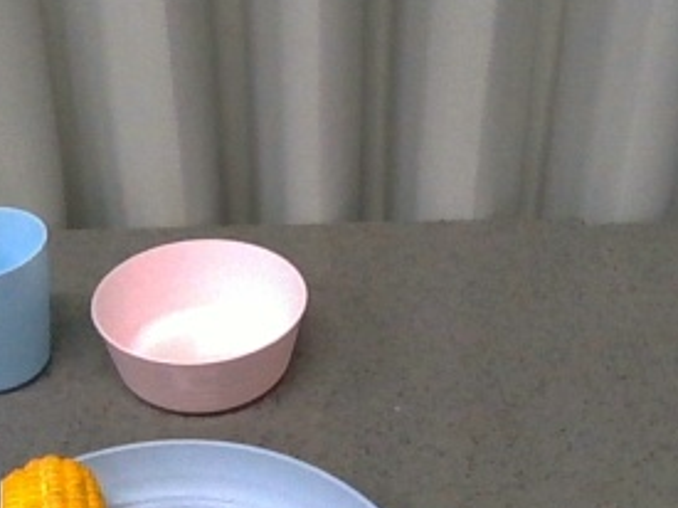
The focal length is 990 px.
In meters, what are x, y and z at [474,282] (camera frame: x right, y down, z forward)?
(0.088, 0.018, 0.646)

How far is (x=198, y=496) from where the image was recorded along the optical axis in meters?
0.460

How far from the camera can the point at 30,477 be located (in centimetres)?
41.4

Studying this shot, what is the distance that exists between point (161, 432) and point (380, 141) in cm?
29.9

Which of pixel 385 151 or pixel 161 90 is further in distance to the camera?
pixel 385 151

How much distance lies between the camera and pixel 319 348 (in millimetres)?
582

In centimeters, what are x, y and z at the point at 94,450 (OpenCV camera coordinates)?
(-12.7, 10.1, 50.6)

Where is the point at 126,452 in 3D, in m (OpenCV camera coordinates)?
(-0.100, 0.093, 0.461)

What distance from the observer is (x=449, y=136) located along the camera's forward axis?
2.291 ft

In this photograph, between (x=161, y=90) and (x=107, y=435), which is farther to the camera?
(x=161, y=90)

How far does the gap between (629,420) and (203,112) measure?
35.2 cm

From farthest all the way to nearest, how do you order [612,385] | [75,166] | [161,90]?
1. [75,166]
2. [161,90]
3. [612,385]

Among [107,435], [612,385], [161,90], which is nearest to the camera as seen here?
[107,435]

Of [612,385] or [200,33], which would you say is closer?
[612,385]

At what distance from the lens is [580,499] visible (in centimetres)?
47.9

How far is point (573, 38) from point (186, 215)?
0.304 meters

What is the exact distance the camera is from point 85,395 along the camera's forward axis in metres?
0.544

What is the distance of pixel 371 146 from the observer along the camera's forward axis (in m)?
0.725

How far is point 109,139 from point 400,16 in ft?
0.724

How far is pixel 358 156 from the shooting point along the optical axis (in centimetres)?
72.4

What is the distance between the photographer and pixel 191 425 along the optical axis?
0.523 meters

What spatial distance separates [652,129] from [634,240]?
79 millimetres

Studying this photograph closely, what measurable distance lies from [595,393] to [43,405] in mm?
303
